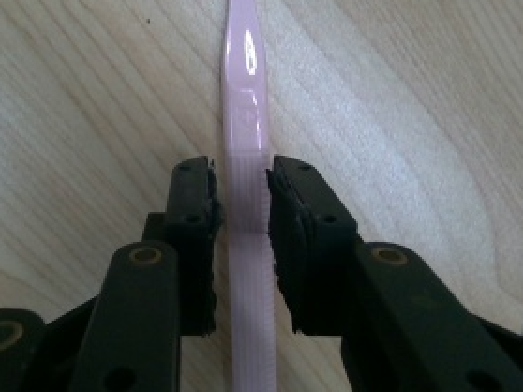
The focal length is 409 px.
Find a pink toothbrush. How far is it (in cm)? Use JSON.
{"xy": [244, 74], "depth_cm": 11.6}
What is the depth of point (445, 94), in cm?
11.6
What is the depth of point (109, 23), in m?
0.12
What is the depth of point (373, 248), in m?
0.07
